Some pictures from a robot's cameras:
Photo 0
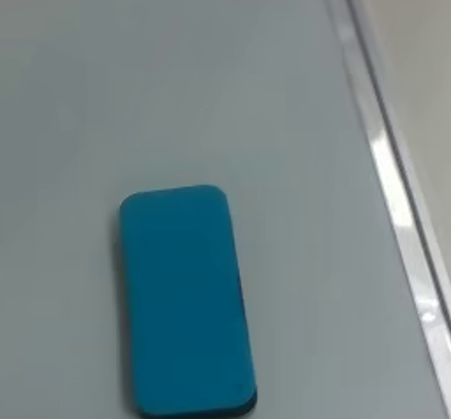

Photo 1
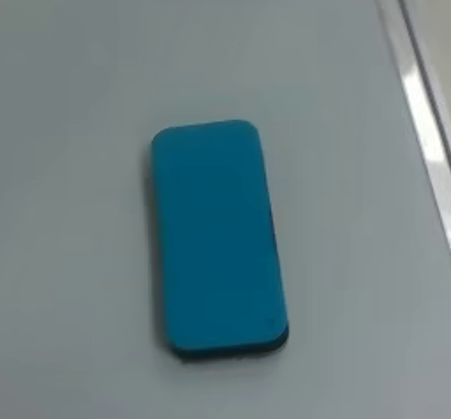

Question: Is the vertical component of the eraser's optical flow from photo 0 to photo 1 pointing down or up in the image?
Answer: Up.

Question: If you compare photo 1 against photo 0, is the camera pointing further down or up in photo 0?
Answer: Up.

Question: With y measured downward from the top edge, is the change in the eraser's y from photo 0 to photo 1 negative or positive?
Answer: Negative.

